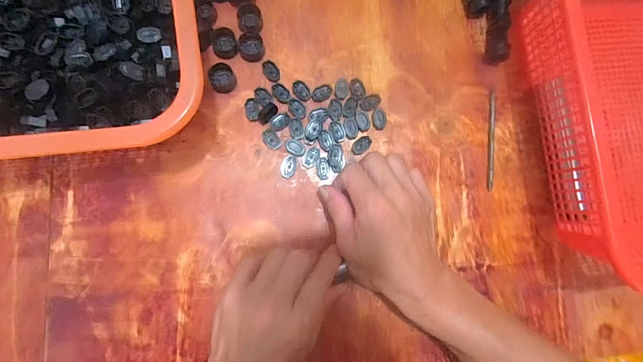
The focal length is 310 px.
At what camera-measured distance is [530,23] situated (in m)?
0.34

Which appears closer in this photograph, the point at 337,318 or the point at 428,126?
the point at 337,318

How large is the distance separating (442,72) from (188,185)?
0.30 m

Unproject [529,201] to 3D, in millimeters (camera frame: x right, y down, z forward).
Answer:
(230, 23, 347)

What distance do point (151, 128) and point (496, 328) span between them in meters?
0.31

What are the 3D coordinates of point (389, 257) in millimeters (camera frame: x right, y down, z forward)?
(57, 64, 262)

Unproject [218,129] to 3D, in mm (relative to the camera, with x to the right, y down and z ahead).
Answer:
(-105, -52, 317)

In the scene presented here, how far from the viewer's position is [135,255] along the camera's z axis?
0.971 ft

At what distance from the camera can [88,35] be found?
286 millimetres

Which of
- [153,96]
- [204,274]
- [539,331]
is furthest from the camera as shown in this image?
[539,331]

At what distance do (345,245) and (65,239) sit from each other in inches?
10.21

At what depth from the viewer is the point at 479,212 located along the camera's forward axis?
34.0cm

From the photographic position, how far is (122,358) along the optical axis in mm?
285

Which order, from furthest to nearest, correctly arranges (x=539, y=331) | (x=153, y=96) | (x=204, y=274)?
1. (x=539, y=331)
2. (x=204, y=274)
3. (x=153, y=96)

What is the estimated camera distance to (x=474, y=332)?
257mm

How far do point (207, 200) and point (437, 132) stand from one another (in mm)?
253

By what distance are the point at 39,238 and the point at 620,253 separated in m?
0.50

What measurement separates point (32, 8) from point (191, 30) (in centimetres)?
17.2

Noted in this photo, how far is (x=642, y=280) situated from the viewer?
0.828ft

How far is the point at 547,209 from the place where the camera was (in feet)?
1.13

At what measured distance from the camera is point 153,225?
11.83 inches

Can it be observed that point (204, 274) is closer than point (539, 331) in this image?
Yes

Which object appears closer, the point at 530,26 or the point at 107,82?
the point at 107,82
